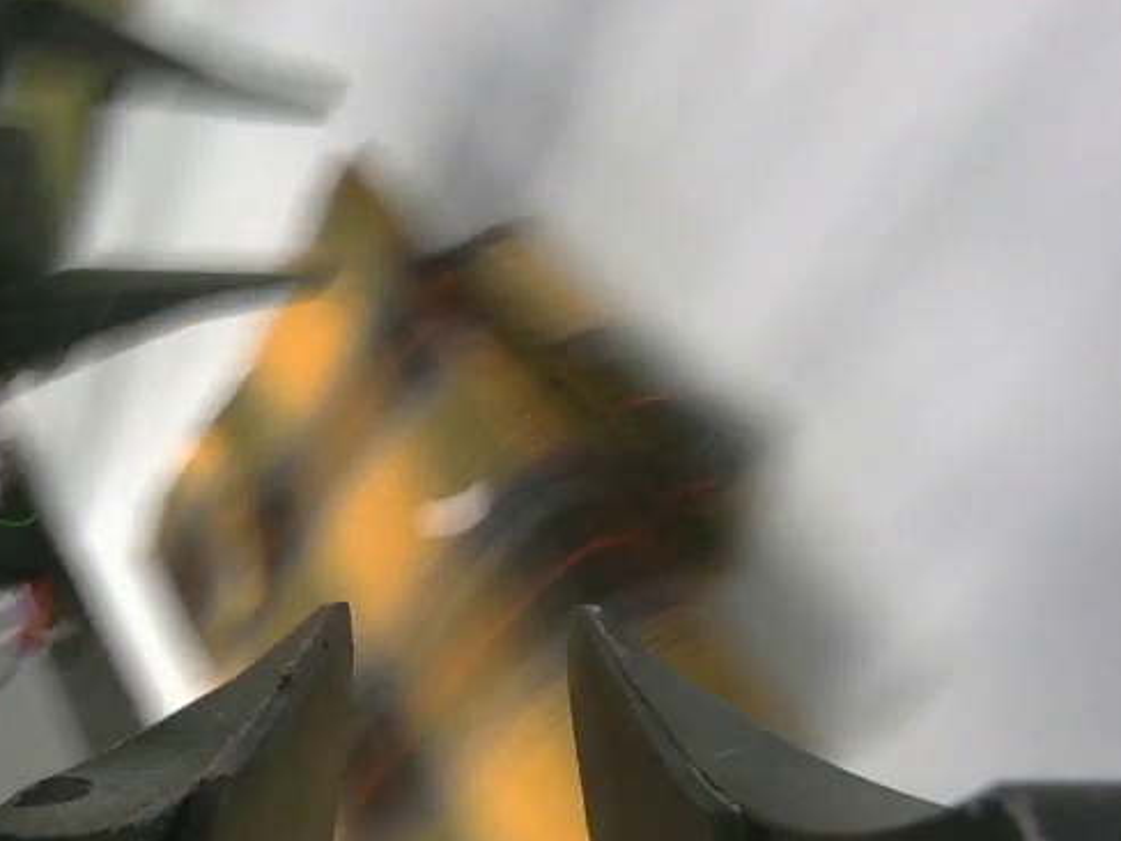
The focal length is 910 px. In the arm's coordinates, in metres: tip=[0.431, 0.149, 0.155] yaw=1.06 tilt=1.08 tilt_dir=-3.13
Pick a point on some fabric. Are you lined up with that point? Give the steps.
Fabric: at (444, 453)
Where the gripper would land, going straight down: (828, 549)
Offset right in the picture ≈ -0.114 m
Offset up in the picture ≈ 0.030 m
Picture right, in the arm's axes = (cos(yaw), sin(yaw)) = (cos(1.06), sin(1.06)) = (0.489, 0.872)
Picture up, in the arm's axes = (-sin(yaw), cos(yaw)) = (-0.872, 0.489)
Move = offset right × picture right + offset up × picture up = -0.114 × (0.489, 0.872) + 0.030 × (-0.872, 0.489) = (-0.082, -0.085) m
Goal = tip + move = (0.431, 0.149) + (-0.082, -0.085) = (0.349, 0.064) m
Length of the move = √((-0.082)² + (-0.085)²) = 0.118 m
Lined up (within 0.02 m)? 0.118 ≥ 0.02, so no
